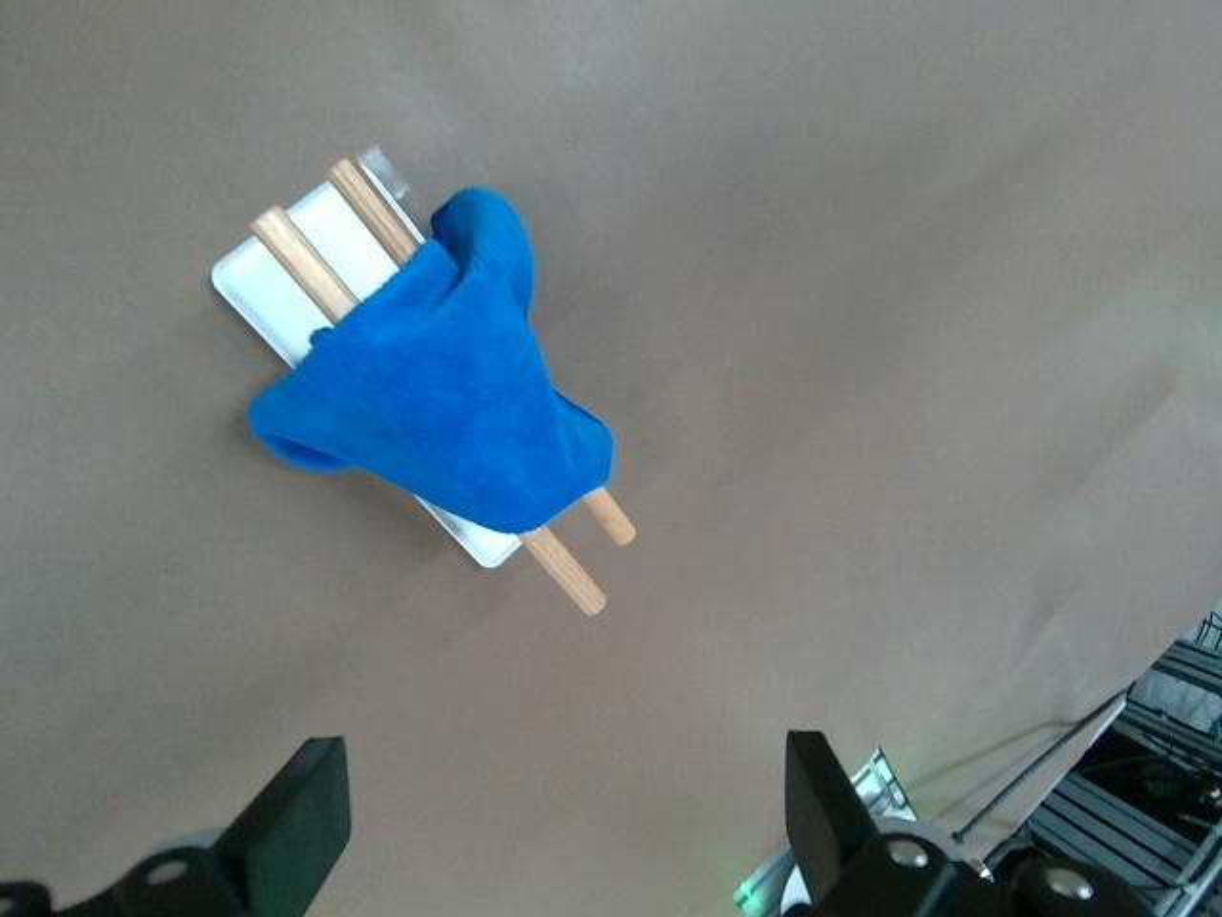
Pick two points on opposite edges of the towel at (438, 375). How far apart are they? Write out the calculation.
True size ~ 13.6 cm
Endpoints: (363, 301), (570, 505)
Size in the image = sqrt((570 - 363)**2 + (505 - 301)**2) = 291 px
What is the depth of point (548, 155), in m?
0.461
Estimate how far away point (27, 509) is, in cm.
37.9
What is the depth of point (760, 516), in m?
0.585
